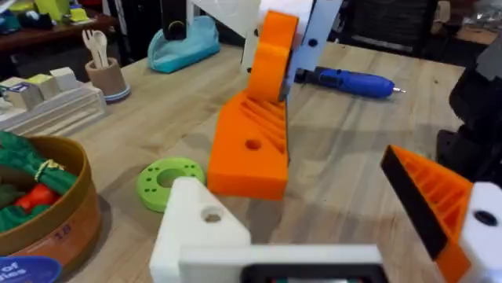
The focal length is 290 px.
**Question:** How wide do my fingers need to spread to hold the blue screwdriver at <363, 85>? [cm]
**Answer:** 4.2 cm.

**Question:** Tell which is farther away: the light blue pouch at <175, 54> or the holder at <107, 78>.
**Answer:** The light blue pouch.

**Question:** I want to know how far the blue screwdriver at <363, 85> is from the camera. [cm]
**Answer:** 59.7 cm.

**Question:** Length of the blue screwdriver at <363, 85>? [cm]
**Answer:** 22.3 cm.

